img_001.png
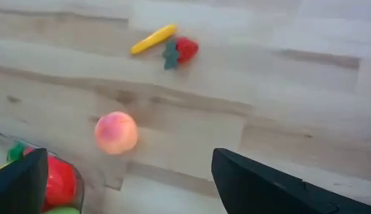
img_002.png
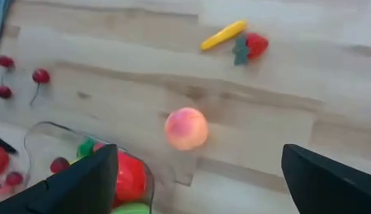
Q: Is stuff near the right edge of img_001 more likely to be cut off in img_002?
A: Yes
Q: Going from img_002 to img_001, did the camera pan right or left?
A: Right
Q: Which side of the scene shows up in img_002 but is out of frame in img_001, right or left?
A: Left
